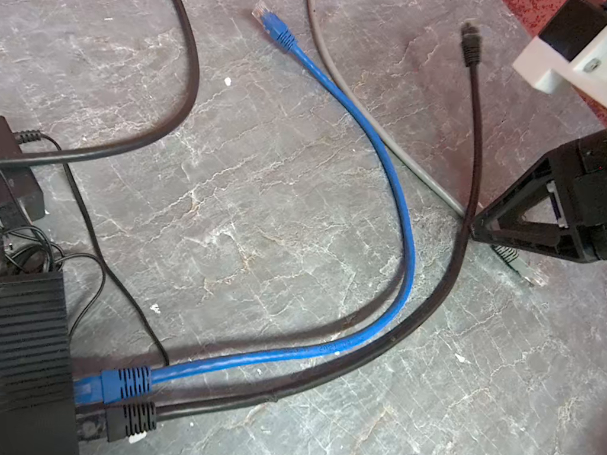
Estimate the distance between the camera and pixel (95,278). In centimeters, please. A rough figure will do. Reply in plain English.
Answer:
The z-distance from the camera to pixel (95,278) is 20 centimeters.
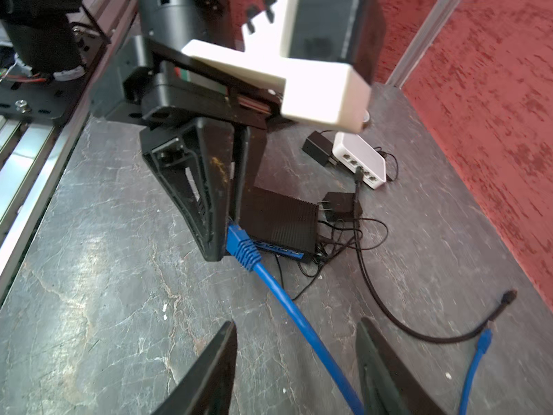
Estimate the distance between the camera and pixel (243,362). In centimeters, please. A rough figure will do. Reply in plain English.
Answer:
The z-distance from the camera to pixel (243,362) is 22 centimeters.
